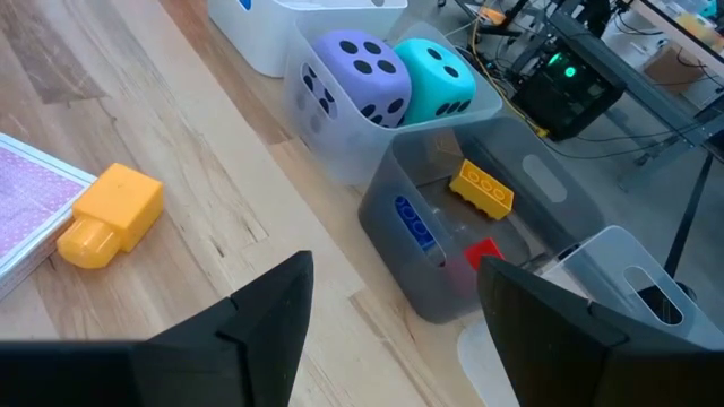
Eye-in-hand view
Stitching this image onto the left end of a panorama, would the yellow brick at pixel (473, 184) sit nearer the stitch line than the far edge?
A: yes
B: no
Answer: A
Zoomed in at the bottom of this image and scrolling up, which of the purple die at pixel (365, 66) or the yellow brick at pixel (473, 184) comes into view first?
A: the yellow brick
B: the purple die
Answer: A
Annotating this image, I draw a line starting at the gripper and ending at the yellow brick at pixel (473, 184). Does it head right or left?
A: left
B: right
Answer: B
